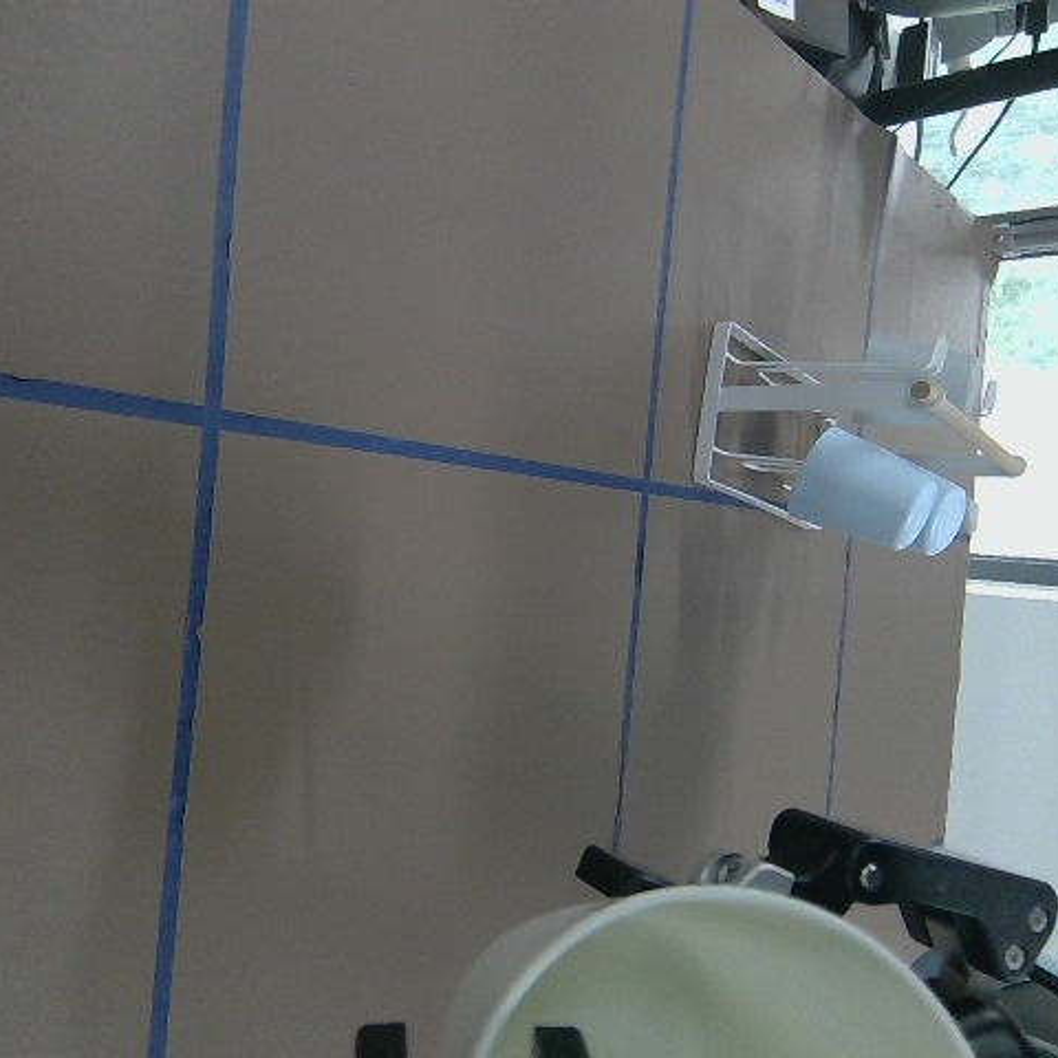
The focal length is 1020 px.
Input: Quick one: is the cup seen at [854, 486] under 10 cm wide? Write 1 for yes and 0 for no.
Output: 1
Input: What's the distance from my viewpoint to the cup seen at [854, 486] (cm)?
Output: 78.7 cm
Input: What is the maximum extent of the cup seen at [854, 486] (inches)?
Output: 3.8 in
